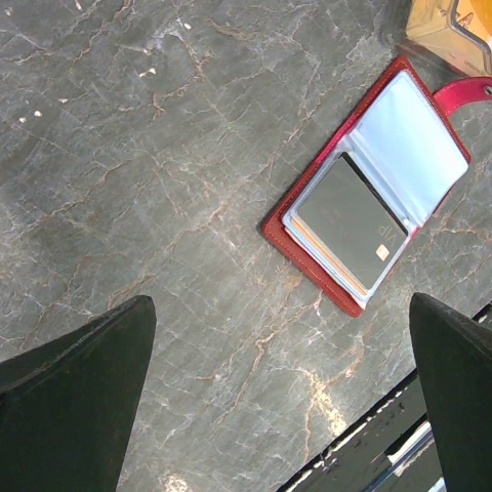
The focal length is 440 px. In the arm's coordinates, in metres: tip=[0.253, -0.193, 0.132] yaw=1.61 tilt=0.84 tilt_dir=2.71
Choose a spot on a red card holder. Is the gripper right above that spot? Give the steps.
Red card holder: pixel (473, 89)
Spot straight below the gripper: (186, 249)
Offset right in the picture ≈ 0.219 m
Offset up in the picture ≈ 0.104 m
Picture right, in the arm's axes = (cos(yaw), sin(yaw)) = (cos(1.61), sin(1.61)) = (-0.039, 0.999)
Picture up, in the arm's axes = (-sin(yaw), cos(yaw)) = (-0.999, -0.039)
Move = offset right × picture right + offset up × picture up = 0.219 × (-0.039, 0.999) + 0.104 × (-0.999, -0.039) = (-0.112, 0.215) m
Goal = tip + move = (0.253, -0.193) + (-0.112, 0.215) = (0.141, 0.022) m
Length of the move = √((-0.112)² + 0.215²) = 0.242 m
Lined up (within 0.02 m)? 0.242 ≥ 0.02, so no
